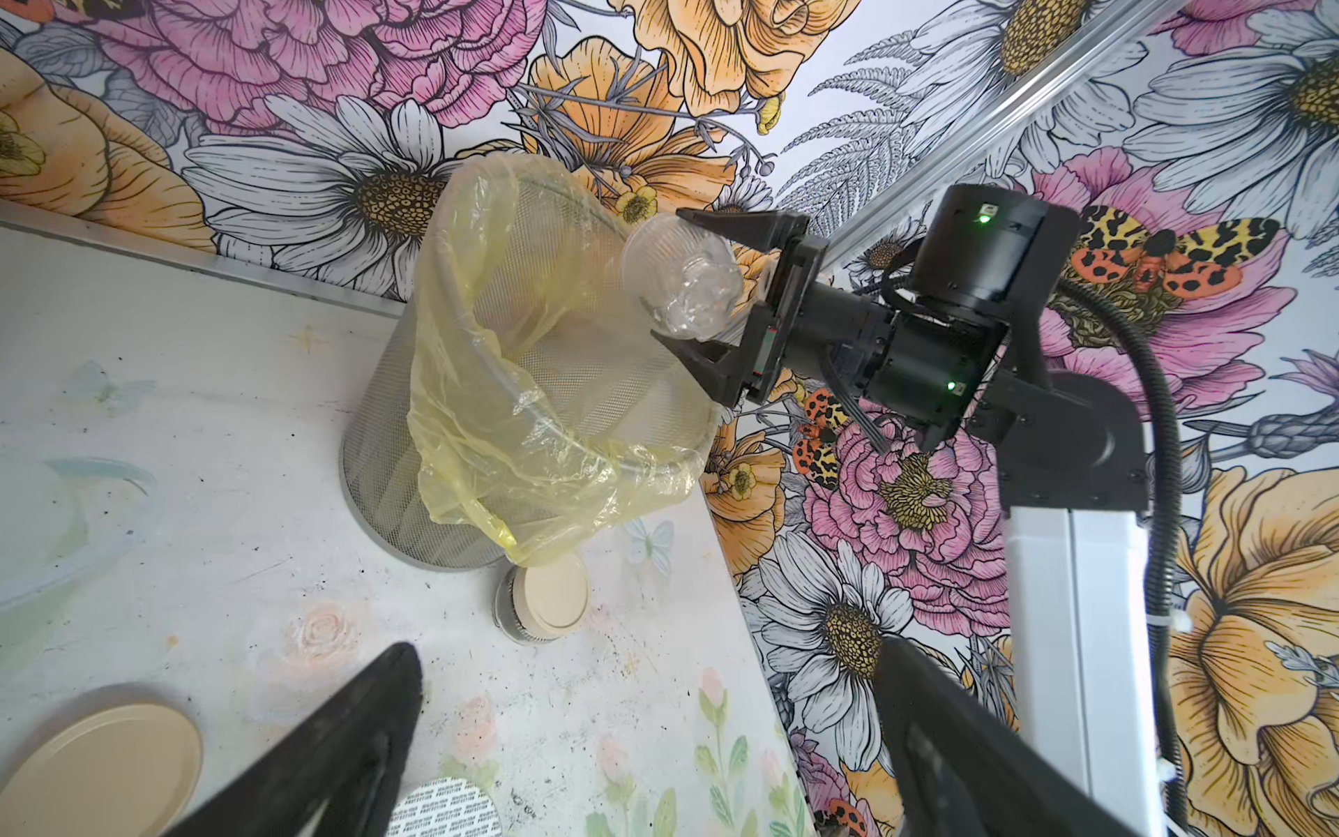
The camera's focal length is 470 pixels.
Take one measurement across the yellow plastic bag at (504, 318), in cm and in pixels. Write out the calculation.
True size ≈ 22.9 cm
Endpoints: (445, 193), (603, 528)
Size in pixels = √((603 - 445)² + (528 - 193)²) = 370 px
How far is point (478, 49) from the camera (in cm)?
39.9
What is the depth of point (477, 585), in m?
0.47
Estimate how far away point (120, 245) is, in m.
0.41
